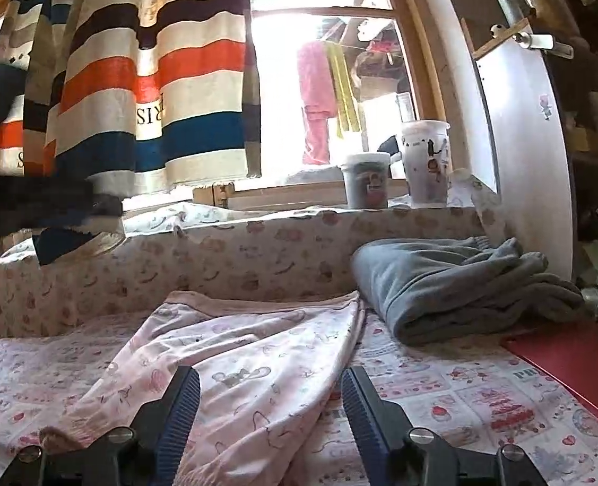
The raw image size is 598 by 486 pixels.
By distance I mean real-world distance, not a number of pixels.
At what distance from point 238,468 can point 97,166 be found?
45.8cm

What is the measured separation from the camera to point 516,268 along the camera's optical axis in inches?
13.34

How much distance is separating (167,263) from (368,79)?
4.273 ft

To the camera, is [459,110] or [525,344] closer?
[525,344]

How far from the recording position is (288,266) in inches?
22.58

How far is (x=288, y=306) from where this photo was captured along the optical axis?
18.40 inches

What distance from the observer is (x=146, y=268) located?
21.76 inches

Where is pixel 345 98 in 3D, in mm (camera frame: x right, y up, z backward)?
(187, 566, -1178)

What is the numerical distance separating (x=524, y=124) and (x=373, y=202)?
1.123 ft

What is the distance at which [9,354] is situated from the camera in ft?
1.12

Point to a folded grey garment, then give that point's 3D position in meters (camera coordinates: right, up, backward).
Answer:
(462, 286), at (0.179, -0.042, -0.322)

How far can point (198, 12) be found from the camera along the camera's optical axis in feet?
1.56

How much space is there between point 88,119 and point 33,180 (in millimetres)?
381

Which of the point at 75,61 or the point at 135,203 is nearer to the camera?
the point at 75,61

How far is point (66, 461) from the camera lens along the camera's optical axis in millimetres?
54

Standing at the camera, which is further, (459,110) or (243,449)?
(459,110)

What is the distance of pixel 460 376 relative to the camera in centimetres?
23.9

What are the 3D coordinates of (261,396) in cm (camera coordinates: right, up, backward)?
(-2.6, -11.1, -21.9)

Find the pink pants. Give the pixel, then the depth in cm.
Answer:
[240,376], 25.6 cm
